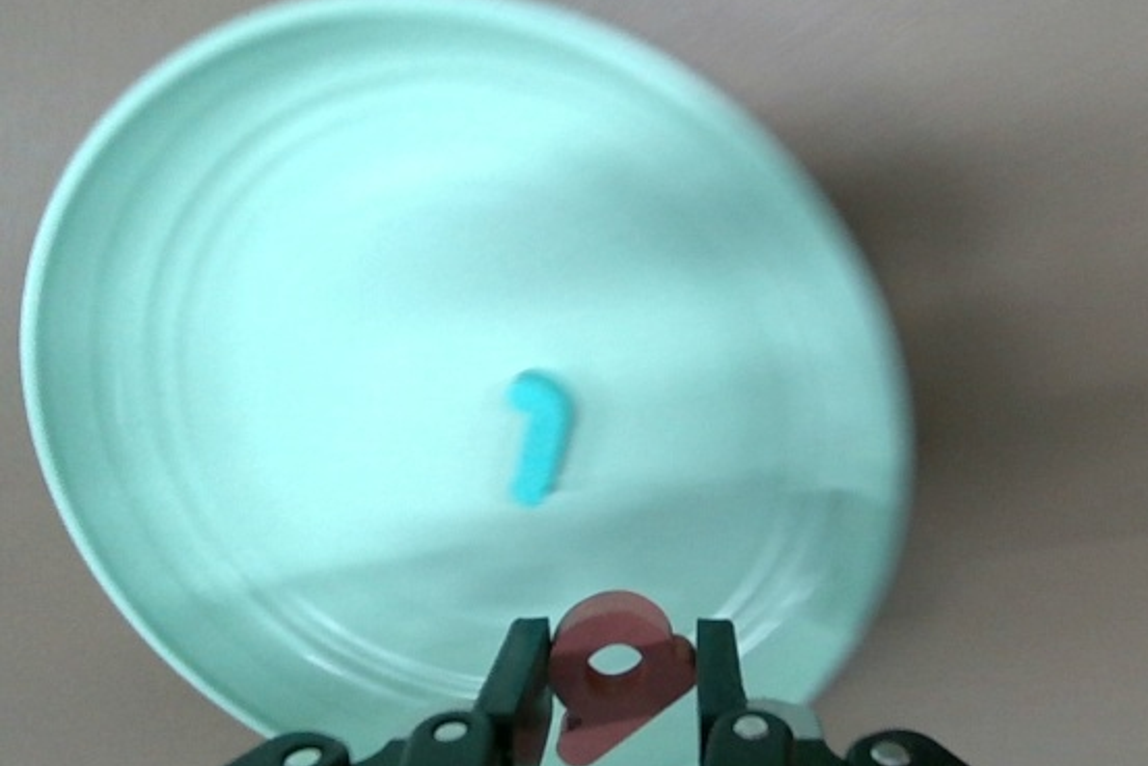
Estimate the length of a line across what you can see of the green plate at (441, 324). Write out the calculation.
True span ≈ 18.9 cm
Opposite edges: (30, 412), (878, 307)
Span in the image = √((878 − 30)² + (412 − 307)²) = 854 px
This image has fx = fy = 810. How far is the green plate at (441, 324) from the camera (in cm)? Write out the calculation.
Depth = focal length × true span / span in the image = 810 × 18.9 / 854 = 17.9 cm
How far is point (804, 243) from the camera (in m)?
0.158
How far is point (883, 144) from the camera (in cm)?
17.2
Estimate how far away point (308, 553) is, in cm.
21.0
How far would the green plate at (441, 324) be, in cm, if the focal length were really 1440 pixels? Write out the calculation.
Depth = focal length × true span / span in the image = 1440 × 18.9 / 854 = 31.9 cm
